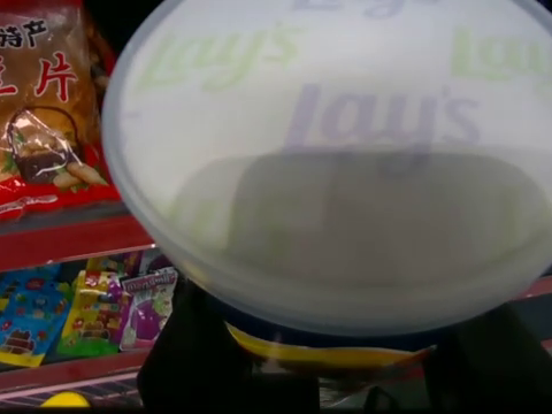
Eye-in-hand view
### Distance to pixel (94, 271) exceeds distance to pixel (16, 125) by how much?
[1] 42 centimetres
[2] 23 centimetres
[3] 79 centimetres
1

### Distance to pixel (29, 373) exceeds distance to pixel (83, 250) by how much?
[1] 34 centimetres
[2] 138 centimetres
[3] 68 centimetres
1

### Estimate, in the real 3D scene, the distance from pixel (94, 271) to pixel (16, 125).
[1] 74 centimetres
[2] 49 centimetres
2

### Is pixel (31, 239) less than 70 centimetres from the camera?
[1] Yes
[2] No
1

